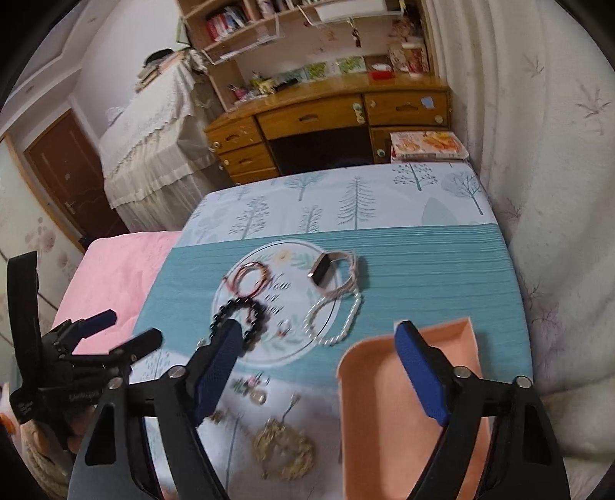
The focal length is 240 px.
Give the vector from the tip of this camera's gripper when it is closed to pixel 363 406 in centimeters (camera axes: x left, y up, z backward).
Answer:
(-4.5, -11.1, -7.8)

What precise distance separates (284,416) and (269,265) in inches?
8.95

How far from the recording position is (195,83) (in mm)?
932

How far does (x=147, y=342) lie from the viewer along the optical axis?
143 millimetres

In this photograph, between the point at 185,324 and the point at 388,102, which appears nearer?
the point at 185,324

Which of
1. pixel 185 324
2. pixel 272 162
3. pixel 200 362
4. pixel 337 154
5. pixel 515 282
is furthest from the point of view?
pixel 272 162

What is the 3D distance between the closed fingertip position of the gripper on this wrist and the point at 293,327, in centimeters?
17.3

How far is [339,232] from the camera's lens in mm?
372

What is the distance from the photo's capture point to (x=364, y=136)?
3.009 ft

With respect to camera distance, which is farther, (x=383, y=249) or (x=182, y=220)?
(x=182, y=220)

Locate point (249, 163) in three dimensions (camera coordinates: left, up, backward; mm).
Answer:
(379, 552, -1172)

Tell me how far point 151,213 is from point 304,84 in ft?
4.963

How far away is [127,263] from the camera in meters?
0.806

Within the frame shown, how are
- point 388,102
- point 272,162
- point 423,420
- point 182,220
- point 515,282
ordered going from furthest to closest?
point 182,220 → point 272,162 → point 388,102 → point 515,282 → point 423,420

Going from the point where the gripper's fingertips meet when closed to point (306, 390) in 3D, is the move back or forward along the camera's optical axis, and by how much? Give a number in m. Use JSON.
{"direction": "forward", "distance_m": 0.110}

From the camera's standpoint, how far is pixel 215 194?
0.593m

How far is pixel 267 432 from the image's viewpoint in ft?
0.708

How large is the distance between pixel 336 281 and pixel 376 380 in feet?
0.470

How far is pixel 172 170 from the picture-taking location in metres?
1.176

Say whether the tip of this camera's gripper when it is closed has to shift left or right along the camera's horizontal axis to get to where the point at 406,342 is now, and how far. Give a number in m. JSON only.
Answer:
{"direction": "right", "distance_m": 0.040}

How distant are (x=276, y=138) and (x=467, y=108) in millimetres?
862

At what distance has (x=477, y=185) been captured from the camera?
0.351 metres

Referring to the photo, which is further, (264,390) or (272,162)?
(272,162)

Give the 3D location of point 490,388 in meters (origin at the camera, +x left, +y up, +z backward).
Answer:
(-0.064, -0.046, -0.061)

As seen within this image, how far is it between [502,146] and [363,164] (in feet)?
2.454

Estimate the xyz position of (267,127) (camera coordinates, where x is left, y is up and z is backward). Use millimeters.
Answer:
(242, 655, -975)

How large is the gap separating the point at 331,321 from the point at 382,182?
28.5 cm
